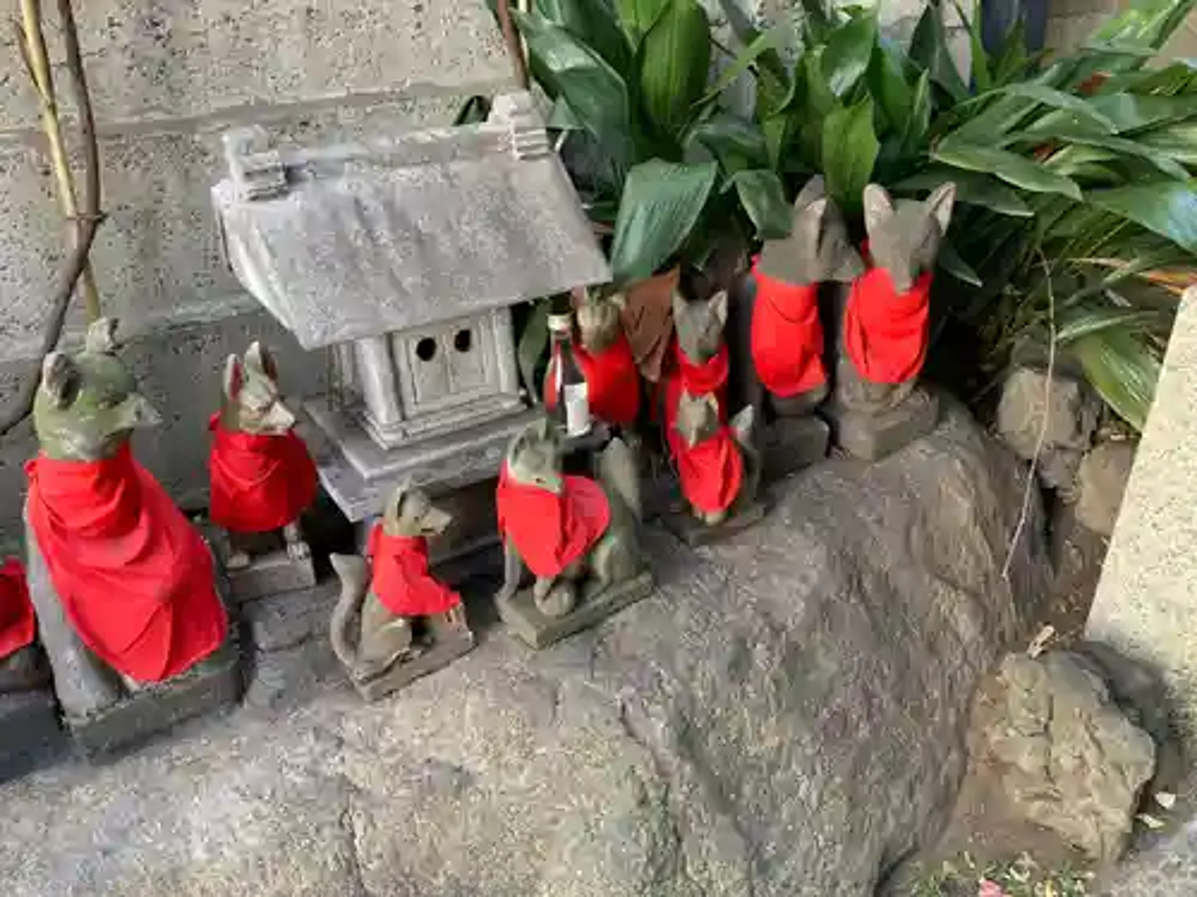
| which nearer the broad green leaf at (1006, 168) or the miniature stone shrine at (410, 290) | The miniature stone shrine. |
| farthest of the stone fox statue at (111, 539) and pixel (5, 65) | Pixel (5, 65). |
| pixel (1143, 601) range from camera | 7 ft. |
| distance from camera to pixel (975, 623) | 7 ft. |
| measured depth of pixel (223, 111) | 7 ft. |
